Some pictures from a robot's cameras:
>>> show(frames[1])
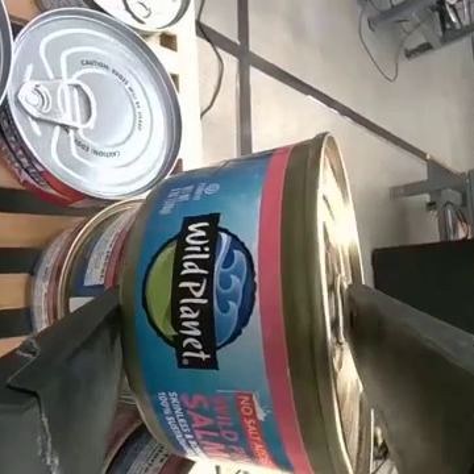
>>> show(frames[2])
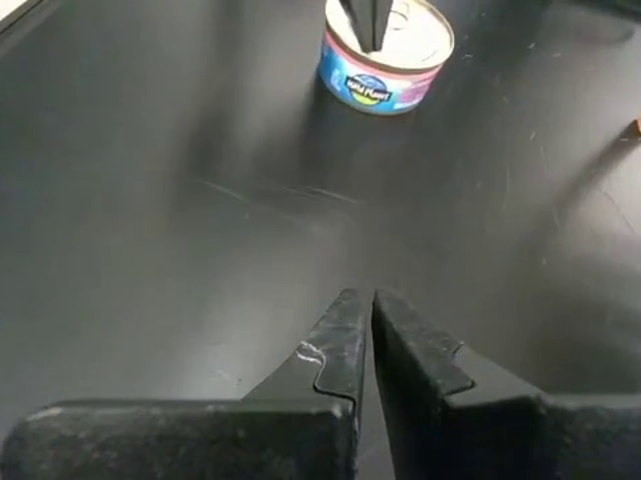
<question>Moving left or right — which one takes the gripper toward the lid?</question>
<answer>Right.</answer>
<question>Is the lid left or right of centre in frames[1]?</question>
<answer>Left.</answer>
